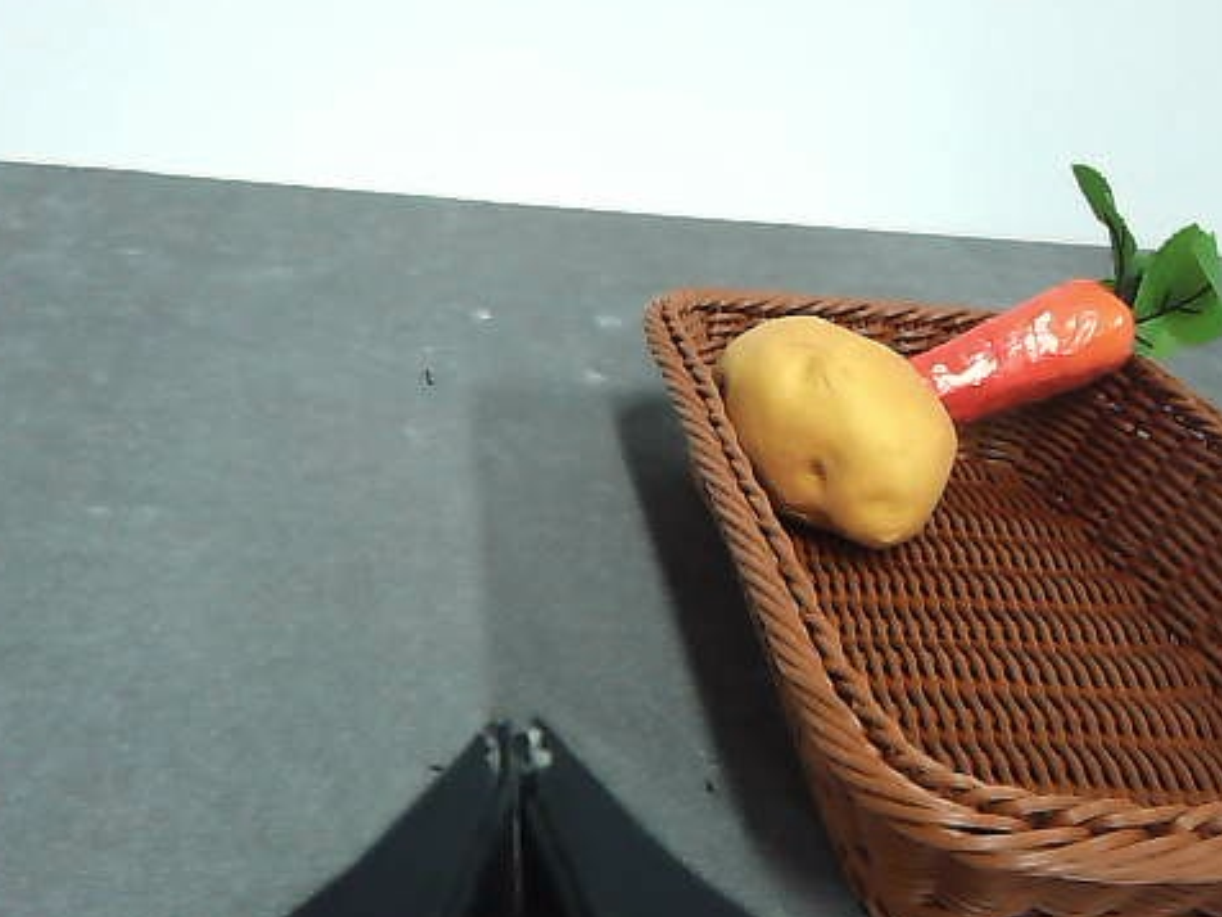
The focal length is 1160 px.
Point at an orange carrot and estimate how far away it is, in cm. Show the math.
Location: (1066, 335)
Edges: (1009, 311), (1051, 394)
Size in pixels = √((1051 − 1009)² + (394 − 311)²) = 93 px
Actual size ≈ 3.5 cm
Depth = focal length × actual size ÷ size in pixels = 1160 × 3.5 ÷ 93 = 43.7 cm
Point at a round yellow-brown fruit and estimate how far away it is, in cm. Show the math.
Location: (843, 430)
Edges: (722, 381), (947, 475)
Size in pixels = √((947 − 722)² + (475 − 381)²) = 244 px
Actual size ≈ 8.0 cm
Depth = focal length × actual size ÷ size in pixels = 1160 × 8.0 ÷ 244 = 38.0 cm
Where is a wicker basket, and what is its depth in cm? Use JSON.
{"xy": [1048, 699], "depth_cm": 34.6}
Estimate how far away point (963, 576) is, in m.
0.400
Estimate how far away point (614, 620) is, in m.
0.372
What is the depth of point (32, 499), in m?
0.393
